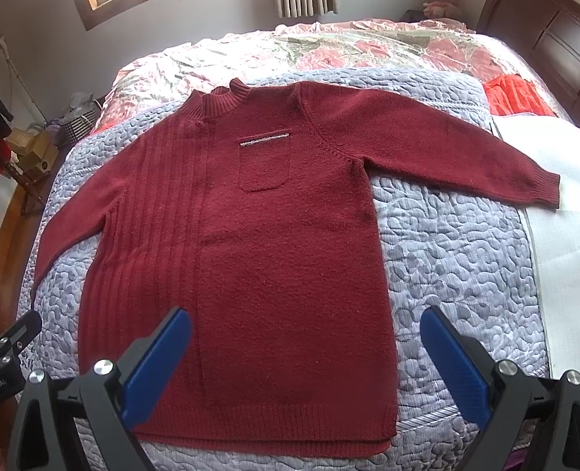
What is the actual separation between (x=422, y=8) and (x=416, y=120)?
1.69 m

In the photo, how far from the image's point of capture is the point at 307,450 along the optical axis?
0.841ft

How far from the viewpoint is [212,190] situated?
0.42 metres

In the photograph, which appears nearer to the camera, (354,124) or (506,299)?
(506,299)

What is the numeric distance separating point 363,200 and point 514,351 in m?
0.32

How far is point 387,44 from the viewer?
3.003ft

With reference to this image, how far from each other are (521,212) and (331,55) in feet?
3.01

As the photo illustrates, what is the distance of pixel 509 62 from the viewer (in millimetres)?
647

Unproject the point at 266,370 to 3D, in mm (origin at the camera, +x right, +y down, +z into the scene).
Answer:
(-29, 159, 301)

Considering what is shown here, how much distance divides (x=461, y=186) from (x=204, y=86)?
970 millimetres

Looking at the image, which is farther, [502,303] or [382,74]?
[382,74]

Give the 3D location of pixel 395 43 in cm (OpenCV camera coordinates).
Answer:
(43.4, -81.9, 91.3)

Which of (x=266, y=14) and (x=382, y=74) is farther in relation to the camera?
(x=266, y=14)

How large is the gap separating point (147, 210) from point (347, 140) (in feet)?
1.13

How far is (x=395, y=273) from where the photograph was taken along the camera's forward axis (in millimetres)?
329

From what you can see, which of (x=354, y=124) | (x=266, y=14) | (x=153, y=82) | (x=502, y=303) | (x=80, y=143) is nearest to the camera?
(x=502, y=303)

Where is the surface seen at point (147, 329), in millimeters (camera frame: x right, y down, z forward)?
(-201, 131, 338)

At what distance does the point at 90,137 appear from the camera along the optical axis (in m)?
0.59

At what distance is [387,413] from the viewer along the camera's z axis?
25.1 cm

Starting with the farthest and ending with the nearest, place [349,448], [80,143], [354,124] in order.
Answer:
[80,143] → [354,124] → [349,448]

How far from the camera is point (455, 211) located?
358 mm

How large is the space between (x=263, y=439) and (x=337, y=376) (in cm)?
12.4

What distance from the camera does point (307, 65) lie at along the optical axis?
0.91 metres
